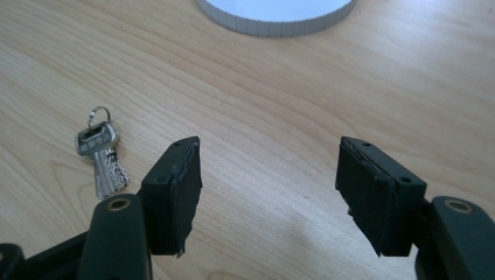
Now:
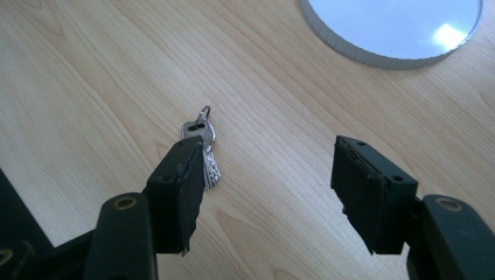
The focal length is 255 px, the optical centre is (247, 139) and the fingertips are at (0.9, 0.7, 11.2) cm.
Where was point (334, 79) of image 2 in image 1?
[242, 57]
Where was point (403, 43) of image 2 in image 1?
[299, 8]
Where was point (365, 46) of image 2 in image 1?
[262, 17]
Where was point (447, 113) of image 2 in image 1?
[363, 60]
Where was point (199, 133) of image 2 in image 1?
[95, 137]
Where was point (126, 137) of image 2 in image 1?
[14, 165]
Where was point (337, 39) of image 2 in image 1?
[235, 19]
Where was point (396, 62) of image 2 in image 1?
[297, 26]
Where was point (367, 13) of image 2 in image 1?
out of view
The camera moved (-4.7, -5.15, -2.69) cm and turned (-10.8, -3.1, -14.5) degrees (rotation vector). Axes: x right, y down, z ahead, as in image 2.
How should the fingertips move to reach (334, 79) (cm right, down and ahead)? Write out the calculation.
Match in image 1: (242, 57)
Lens distortion: small
Without the rotation = (242, 57) rotated by (10.8, 3.1, 14.5) degrees = (285, 3)
Shift in y = 3 - 79 = -76 px
Pixels from centre = 3 - 139 = -136 px
Depth = (focal length * move down - pixels from centre * move ahead) / shift = (255 * (-5.15) - (-136) * (-2.69)) / (-76) = (-1313.25 - 365.84) / (-76) = -1679.09 / (-76) = 22.1 cm
Right of the camera = (x - centre x) * depth / focal length = (334 - 247) * 22.1 / 255 = 7.5 cm
Down from the camera = (y - centre y) * depth / focal length = (79 - 139) * 22.1 / 255 = -5.2 cm
Offset = (right, down, depth) - fingertips = (7.5, -5.2, 22.1) - (0.9, 0.7, 11.2) = (6.6, -5.9, 10.9) cm
Is that point where the fingertips would close? no
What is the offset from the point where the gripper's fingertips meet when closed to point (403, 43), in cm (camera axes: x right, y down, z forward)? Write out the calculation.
Match in image 1: (299, 8)
Lens distortion: small
Without the rotation = (299, 8) rotated by (10.8, 3.1, 14.5) degrees = (363, -40)
Shift in y = -40 - 43 = -83 px
Pixels from centre = -40 - 139 = -179 px
Depth = (focal length * move down - pixels from centre * move ahead) / shift = (255 * (-5.15) - (-179) * (-2.69)) / (-83) = (-1313.25 - 481.51) / (-83) = -1794.76 / (-83) = 21.6 cm
Right of the camera ~ 13.4 cm
Down from the camera ~ -8.2 cm
Offset = (right, down, depth) - fingertips = (13.4, -8.2, 21.6) - (0.9, 0.7, 11.2) = (12.5, -8.9, 10.4) cm
Is that point where the fingertips would close? no
